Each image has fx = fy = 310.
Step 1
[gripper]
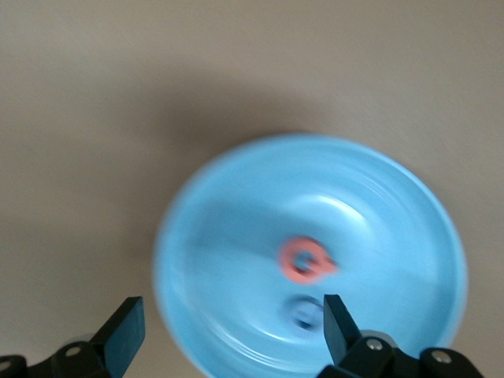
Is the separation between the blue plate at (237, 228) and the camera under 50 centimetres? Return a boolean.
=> True
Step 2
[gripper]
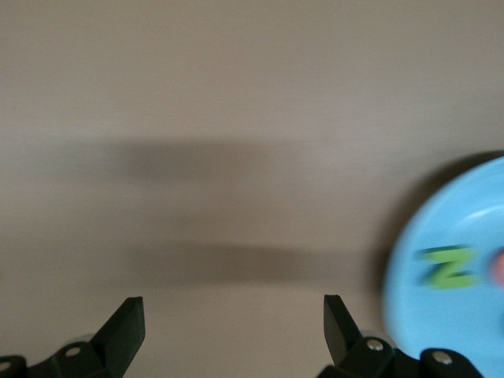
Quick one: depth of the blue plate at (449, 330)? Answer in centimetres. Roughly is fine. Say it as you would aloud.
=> Twenty-two centimetres.
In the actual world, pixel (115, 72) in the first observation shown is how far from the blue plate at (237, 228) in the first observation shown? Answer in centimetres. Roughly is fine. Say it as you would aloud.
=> Fourteen centimetres.
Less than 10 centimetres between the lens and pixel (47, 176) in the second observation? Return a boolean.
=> False
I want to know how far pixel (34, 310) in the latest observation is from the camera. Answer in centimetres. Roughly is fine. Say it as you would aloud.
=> Twenty-five centimetres.
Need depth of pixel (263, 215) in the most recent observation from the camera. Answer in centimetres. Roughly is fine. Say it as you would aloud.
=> Twenty-three centimetres.
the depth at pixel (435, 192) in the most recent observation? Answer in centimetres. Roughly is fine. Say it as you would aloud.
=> Twenty-two centimetres.
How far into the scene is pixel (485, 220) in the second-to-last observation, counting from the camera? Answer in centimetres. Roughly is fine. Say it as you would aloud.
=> Twenty centimetres.
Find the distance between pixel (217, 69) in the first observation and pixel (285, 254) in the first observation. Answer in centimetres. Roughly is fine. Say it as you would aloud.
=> Thirteen centimetres.
